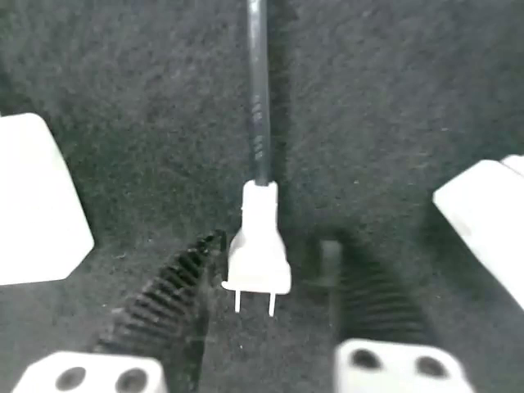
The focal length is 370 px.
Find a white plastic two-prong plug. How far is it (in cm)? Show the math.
Location: (259, 269)
Edges: (255, 291), (266, 186)
Apparent size = √((266 − 255)² + (291 − 186)²) = 106 px
Actual size ≈ 3.4 cm
Distance from the camera = focal length × actual size ÷ apparent size = 370 × 3.4 ÷ 106 = 11.9 cm
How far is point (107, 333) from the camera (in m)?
0.09
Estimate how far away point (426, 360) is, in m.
0.08
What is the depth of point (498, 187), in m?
0.11
